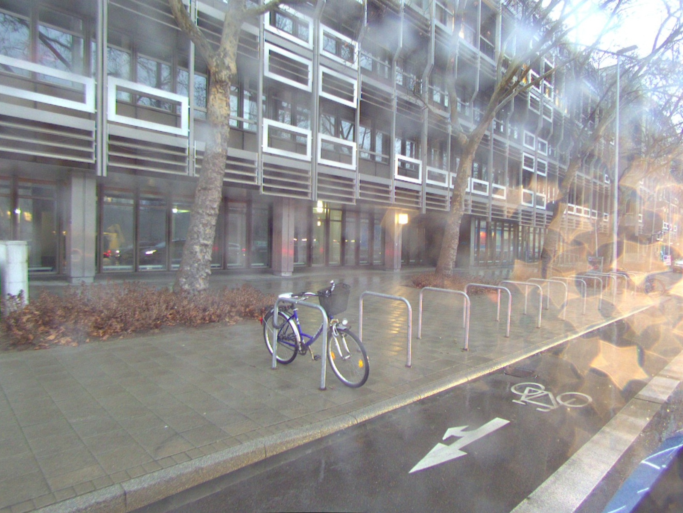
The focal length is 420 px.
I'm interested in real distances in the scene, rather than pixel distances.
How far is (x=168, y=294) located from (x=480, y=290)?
404 inches

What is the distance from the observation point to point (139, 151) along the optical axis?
480 inches

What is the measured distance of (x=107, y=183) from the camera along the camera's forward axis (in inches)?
570

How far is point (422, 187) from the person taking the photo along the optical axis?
69.7ft

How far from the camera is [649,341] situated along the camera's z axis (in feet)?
25.2

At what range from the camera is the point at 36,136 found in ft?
33.9

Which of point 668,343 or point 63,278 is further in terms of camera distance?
point 63,278

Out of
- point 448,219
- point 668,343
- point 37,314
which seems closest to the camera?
point 37,314

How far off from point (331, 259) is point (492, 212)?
10.6 metres

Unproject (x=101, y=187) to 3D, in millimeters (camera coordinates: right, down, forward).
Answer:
(-8339, -2298, 14226)

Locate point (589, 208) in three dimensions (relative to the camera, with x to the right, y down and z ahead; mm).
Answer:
(26273, -4926, 46699)

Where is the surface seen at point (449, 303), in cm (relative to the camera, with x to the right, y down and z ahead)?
(280, 119, 1128)

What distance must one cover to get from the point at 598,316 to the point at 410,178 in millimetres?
11480

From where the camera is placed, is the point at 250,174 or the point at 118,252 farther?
the point at 118,252

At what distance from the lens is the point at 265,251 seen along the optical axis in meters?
23.2

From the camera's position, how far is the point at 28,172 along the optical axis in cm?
1267

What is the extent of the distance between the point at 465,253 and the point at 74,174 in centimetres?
2255

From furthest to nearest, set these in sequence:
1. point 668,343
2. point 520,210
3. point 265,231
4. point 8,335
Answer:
point 520,210 → point 265,231 → point 668,343 → point 8,335

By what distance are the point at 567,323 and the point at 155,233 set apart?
23.4 metres

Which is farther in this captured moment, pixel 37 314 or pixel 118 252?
pixel 118 252

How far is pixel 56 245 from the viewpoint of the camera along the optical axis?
43.9 ft

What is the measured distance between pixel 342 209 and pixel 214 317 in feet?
54.2

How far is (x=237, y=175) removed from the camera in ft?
48.3
